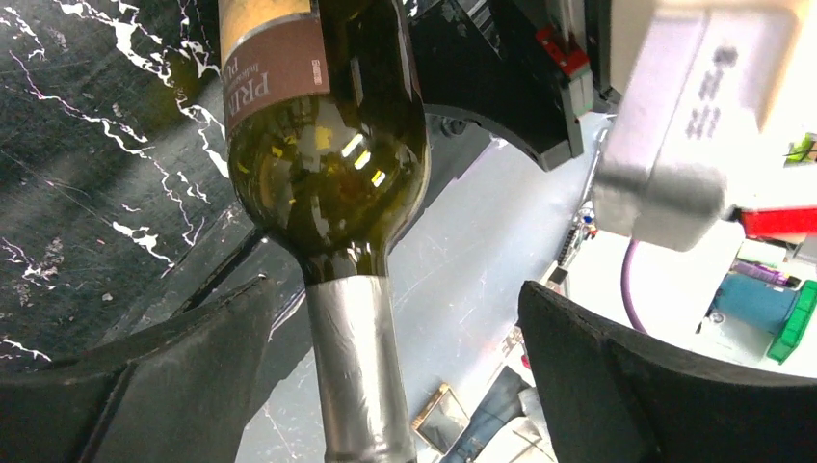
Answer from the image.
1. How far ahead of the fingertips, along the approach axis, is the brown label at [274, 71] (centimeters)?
Projected onto the approach axis, the distance from the fingertips to the brown label at [274, 71] comes to 3.5 centimeters.
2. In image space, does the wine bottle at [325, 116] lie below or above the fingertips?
The wine bottle at [325, 116] appears above the fingertips in the photo.
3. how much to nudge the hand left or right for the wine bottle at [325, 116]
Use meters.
To line the gripper up with the wine bottle at [325, 116], it needs to move 0.020 meters to the left.
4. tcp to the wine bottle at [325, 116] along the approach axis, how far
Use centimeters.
The fingertips would come level with the wine bottle at [325, 116] after a forward move of 2.2 centimeters.
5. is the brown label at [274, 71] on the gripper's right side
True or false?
false
